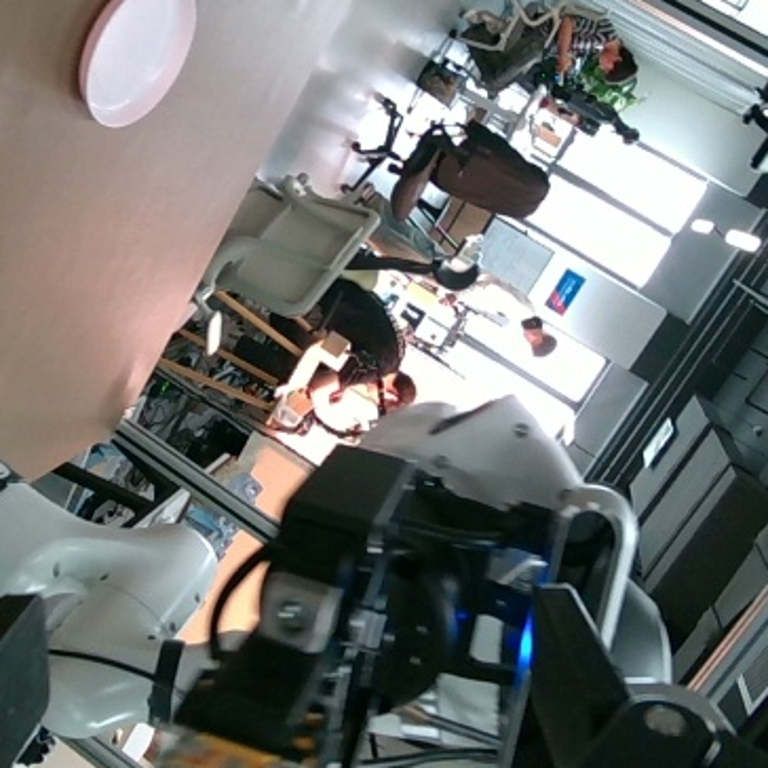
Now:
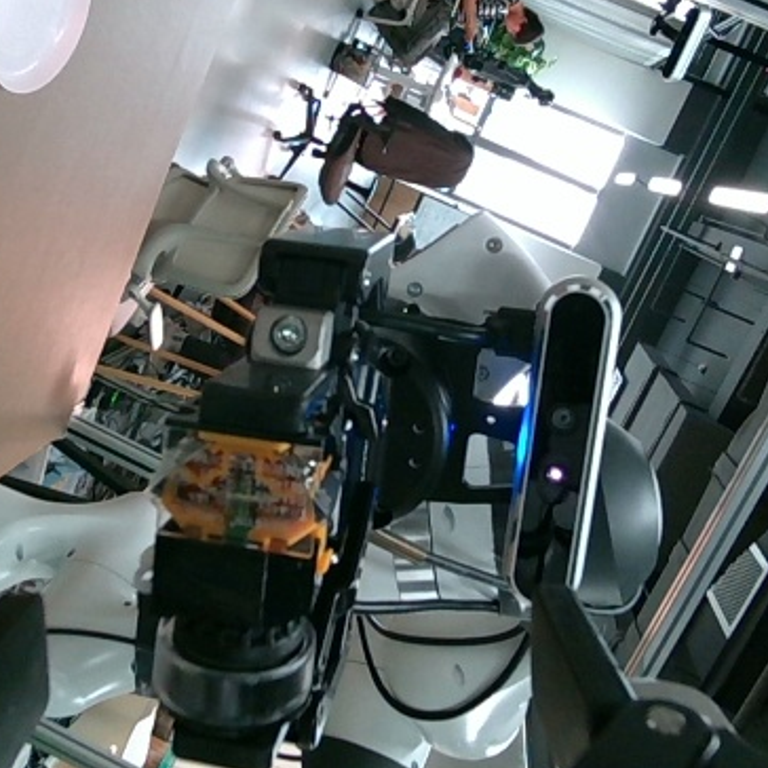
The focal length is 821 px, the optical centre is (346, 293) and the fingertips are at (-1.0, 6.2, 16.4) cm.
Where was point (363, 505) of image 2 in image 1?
[364, 709]
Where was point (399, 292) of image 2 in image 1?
[425, 461]
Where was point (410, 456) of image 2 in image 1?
[413, 654]
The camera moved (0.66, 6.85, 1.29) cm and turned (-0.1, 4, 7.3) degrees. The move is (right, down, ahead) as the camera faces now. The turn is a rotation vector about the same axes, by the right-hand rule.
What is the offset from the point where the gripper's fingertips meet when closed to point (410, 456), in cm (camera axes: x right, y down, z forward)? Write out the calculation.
Match in image 1: (413, 654)
Lens distortion: small
With the camera's turn undone = (413, 654) rotated by (0.1, -4, -7.3) degrees = (401, 643)
Disparity in y = 643 - 456 = 187 px
Pixels from centre = 643 - 293 = 350 px
Depth = (focal length * move down - pixels from centre * move ahead) / disparity = (821 * 6.85 - 350 * 1.29) / 187 = (5623.85 - 451.5) / 187 = 5172.35 / 187 = 27.7 cm
Right of the camera = (x - centre x) * depth / focal length = (410 - 346) * 27.7 / 821 = 2.2 cm
Down from the camera = (y - centre y) * depth / focal length = (456 - 293) * 27.7 / 821 = 5.5 cm
From the fingertips = (right, down, depth) - fingertips = (2.2, 5.5, 27.7) - (-1.0, 6.2, 16.4) = (3.2, -0.7, 11.3) cm
If I closed now, would that point be between the fingertips? no
